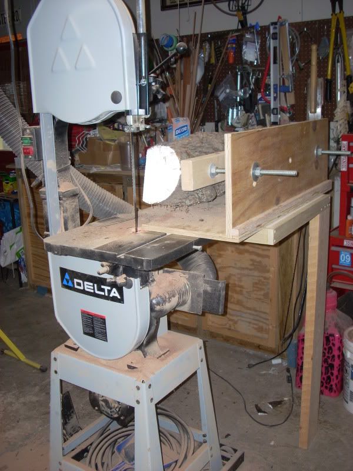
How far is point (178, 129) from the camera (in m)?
2.684
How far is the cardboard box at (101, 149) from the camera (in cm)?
287.5
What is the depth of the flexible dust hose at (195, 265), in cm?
132.3
